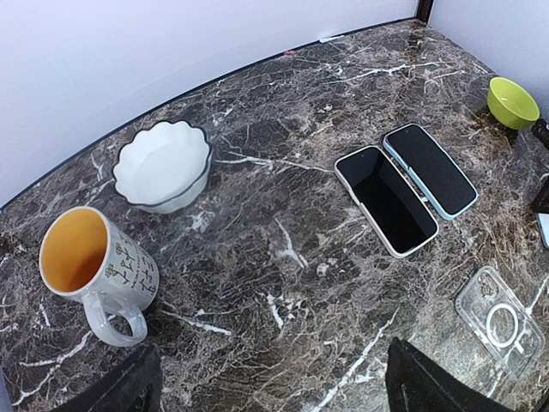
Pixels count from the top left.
Q: What forward distance along the gripper's pointing direction separates the fingertips from the case located at [499, 322] in cm? Return JSON.
A: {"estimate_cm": 12.3}
Q: The case located at [499, 322]: left or right of the hand? Return JSON.
A: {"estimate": "right"}
